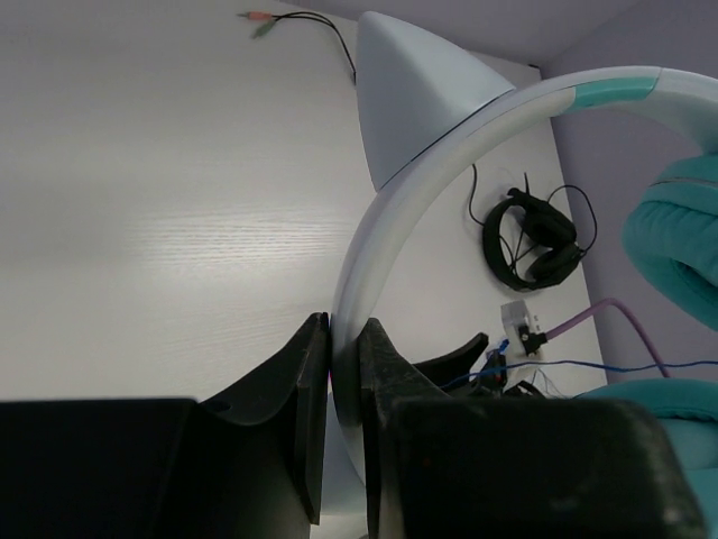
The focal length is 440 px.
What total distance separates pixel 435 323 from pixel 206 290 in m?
0.327

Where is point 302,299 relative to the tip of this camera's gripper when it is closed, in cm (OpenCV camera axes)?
(-6.8, 1.2, 39.0)

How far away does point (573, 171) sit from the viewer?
0.871m

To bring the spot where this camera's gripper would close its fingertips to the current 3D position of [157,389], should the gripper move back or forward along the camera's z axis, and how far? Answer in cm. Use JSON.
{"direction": "forward", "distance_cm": 29.1}

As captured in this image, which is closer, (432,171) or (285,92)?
(432,171)

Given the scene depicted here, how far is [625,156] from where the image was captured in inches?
31.03

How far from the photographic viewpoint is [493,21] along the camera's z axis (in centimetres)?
73.0

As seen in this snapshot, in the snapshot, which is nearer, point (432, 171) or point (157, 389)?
point (432, 171)

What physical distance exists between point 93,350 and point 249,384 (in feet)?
1.337

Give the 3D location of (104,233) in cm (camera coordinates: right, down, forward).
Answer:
(-25.9, -4.3, 43.9)

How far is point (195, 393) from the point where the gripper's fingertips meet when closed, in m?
0.367

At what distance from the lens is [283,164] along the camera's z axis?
0.557 m

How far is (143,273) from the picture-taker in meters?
0.451

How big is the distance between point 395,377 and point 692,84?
0.114m

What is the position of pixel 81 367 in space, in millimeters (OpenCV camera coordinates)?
(-264, 86, 409)

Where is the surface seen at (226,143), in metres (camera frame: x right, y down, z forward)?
(-0.162, -0.158, 0.521)

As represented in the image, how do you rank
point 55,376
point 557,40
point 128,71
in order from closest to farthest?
1. point 55,376
2. point 128,71
3. point 557,40

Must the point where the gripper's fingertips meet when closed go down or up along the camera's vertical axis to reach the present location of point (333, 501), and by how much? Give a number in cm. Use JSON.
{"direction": "down", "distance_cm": 6.6}

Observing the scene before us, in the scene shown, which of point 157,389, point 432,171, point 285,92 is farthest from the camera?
point 285,92

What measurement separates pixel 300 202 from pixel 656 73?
473mm

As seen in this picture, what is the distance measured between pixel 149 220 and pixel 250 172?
0.132 m

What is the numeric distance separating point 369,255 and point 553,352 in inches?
29.25

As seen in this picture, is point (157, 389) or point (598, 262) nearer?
point (157, 389)

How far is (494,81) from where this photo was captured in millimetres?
122

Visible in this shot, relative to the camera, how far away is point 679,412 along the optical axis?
15.9cm

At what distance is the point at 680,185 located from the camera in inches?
5.27

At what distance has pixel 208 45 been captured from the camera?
1.737 ft
